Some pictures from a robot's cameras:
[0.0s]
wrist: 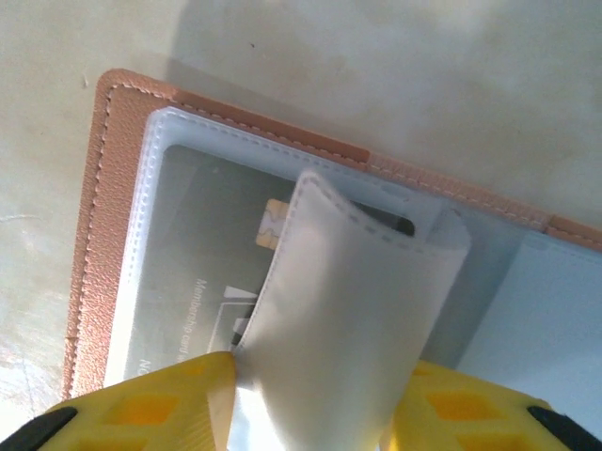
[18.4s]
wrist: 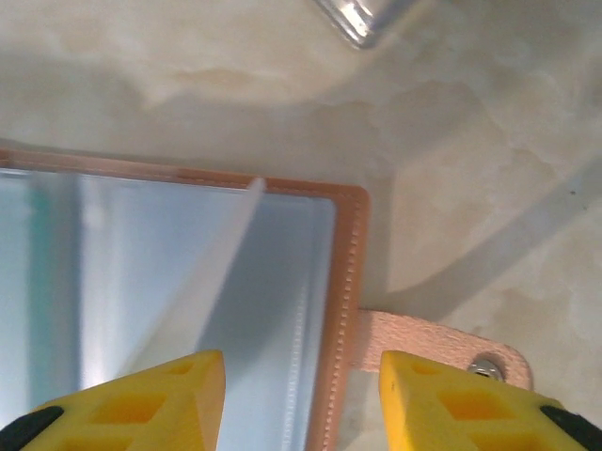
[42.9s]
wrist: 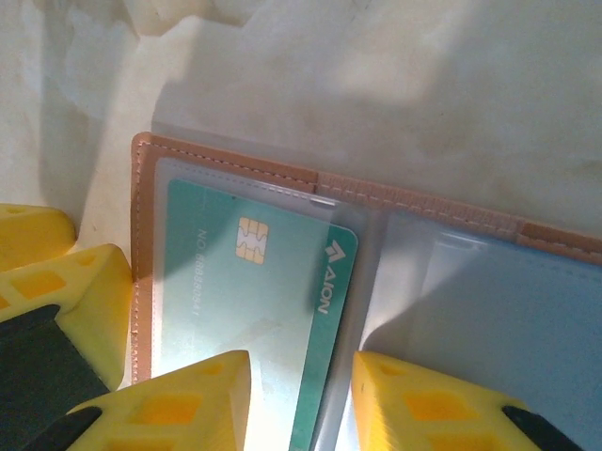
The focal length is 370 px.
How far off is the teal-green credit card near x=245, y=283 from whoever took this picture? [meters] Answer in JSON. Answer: {"answer_m": 0.100}
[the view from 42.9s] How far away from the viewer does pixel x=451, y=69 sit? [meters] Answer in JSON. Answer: {"answer_m": 0.074}
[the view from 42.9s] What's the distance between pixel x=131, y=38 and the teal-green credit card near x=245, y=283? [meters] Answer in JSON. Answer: {"answer_m": 0.077}
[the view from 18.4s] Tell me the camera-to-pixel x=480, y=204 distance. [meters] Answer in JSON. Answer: {"answer_m": 0.125}
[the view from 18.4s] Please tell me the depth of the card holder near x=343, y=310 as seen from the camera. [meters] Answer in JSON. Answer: {"answer_m": 0.121}
